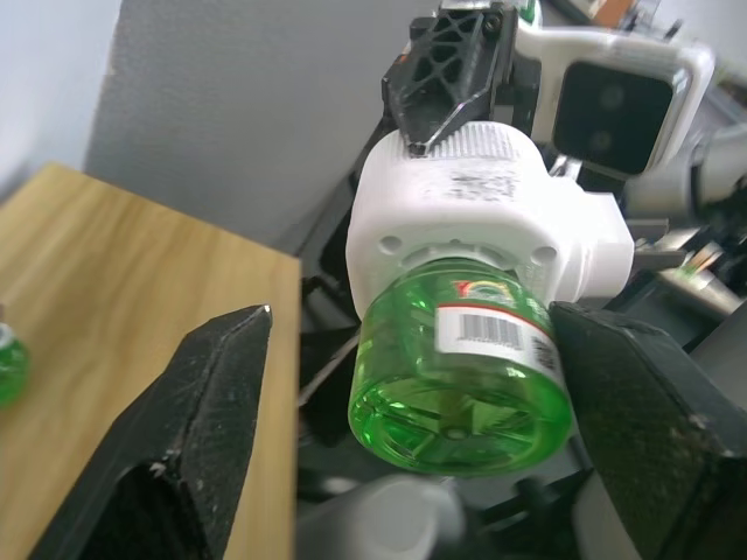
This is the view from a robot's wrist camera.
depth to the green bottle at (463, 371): 0.08 metres.
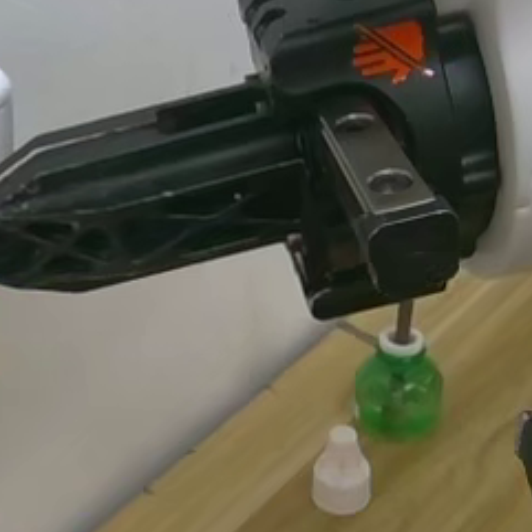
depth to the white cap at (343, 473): 0.42 metres.
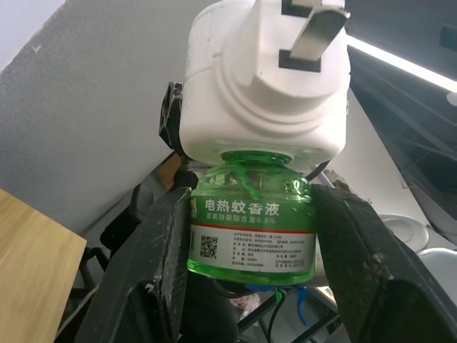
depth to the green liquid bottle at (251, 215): 0.08 metres.
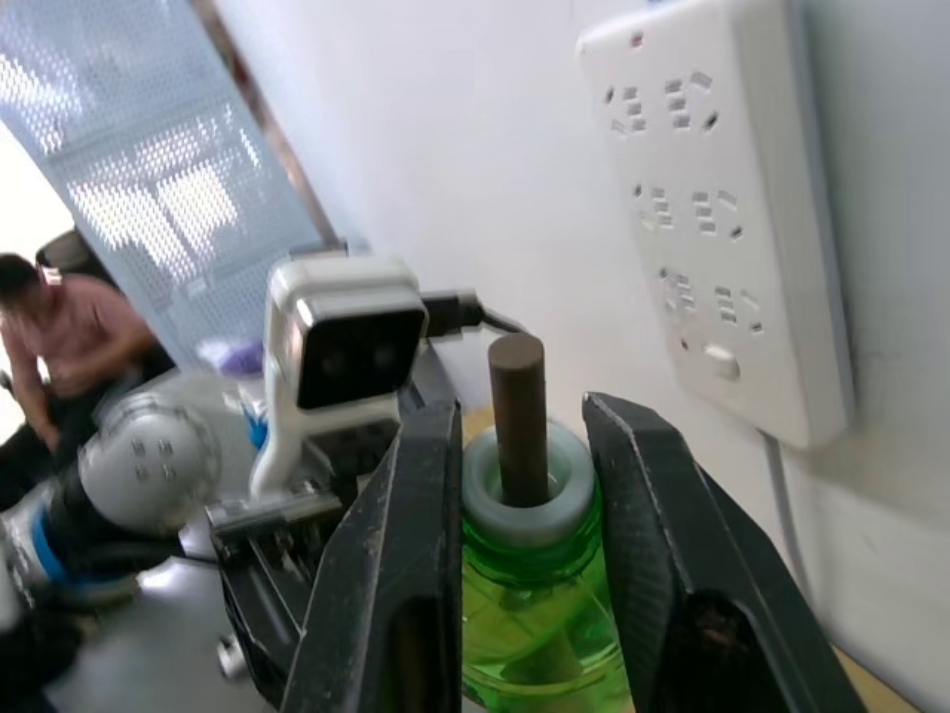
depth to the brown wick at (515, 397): 0.08 metres.
